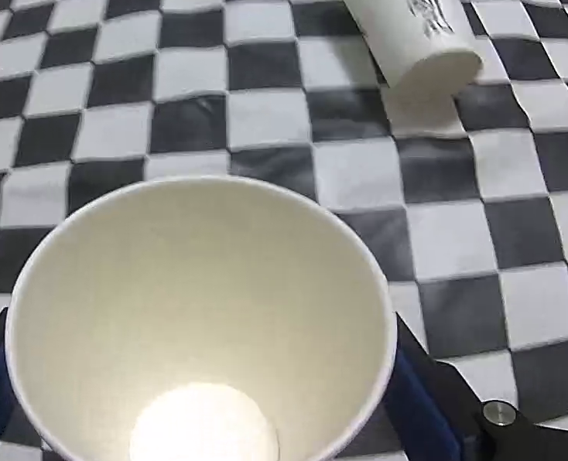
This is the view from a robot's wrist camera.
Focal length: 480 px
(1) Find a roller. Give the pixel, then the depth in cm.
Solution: Not in this picture.
